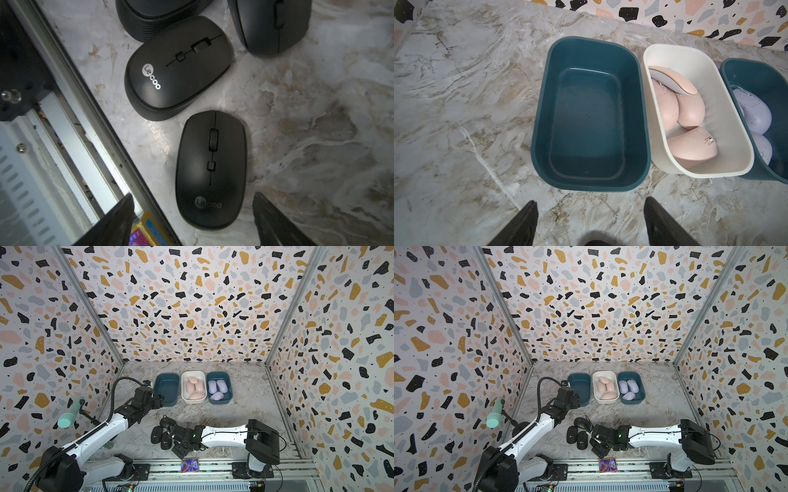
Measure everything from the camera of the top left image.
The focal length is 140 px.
Query: Please report the distance between the lens and the black mouse at (210, 168). Answer in a sentence.
Result: I'd estimate 10.8 centimeters.
Query: In the wrist camera, up or down from the end effector centerline, how far is the black mouse at (210, 168)? Tell me briefly.
Result: Should be 0.9 centimeters up.
Query: Does the black mouse at (210, 168) lie on the left-hand or right-hand side of the gripper? Tell me briefly.
Result: Right, judging by the image.
